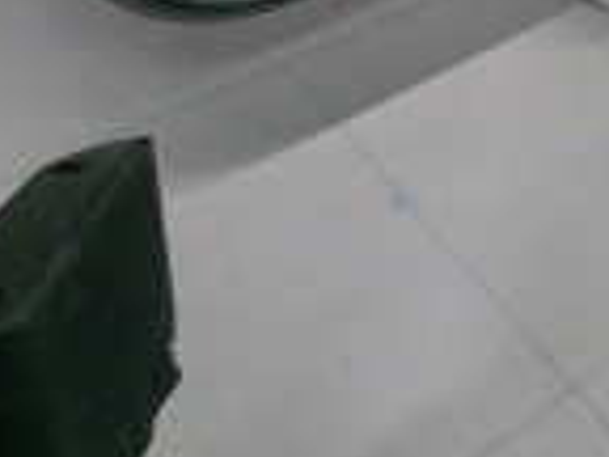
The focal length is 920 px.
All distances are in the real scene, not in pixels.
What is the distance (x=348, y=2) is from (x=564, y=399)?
0.351 feet

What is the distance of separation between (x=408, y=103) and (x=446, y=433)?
0.247 ft

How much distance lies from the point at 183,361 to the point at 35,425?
8.0 cm

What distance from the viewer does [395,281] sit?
16.8 cm

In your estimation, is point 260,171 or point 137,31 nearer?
point 260,171

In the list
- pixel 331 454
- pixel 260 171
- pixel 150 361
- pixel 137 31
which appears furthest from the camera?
pixel 137 31

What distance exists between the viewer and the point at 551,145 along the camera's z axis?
18.8 cm

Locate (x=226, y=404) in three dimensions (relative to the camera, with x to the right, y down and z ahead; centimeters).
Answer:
(-1.2, 2.9, 15.3)

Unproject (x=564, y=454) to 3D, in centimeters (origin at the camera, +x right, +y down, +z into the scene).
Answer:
(4.3, 3.8, 14.7)

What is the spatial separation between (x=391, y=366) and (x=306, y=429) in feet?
0.06

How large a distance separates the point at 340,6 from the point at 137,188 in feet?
0.40

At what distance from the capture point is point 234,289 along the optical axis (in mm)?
166

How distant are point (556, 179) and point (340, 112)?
0.05 meters

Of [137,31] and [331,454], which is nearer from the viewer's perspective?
[331,454]

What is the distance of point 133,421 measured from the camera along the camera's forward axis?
9.8cm

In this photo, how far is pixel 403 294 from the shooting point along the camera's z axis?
0.544 feet

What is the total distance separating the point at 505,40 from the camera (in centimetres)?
20.8

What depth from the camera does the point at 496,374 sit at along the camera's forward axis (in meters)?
0.16

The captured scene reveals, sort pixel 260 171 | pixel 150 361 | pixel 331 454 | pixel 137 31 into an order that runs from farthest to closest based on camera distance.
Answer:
pixel 137 31, pixel 260 171, pixel 331 454, pixel 150 361

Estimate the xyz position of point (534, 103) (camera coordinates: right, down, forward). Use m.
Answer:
(0.050, -0.027, 0.195)

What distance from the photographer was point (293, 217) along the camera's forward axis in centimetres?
17.6

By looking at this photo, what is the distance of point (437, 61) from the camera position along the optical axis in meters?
0.20
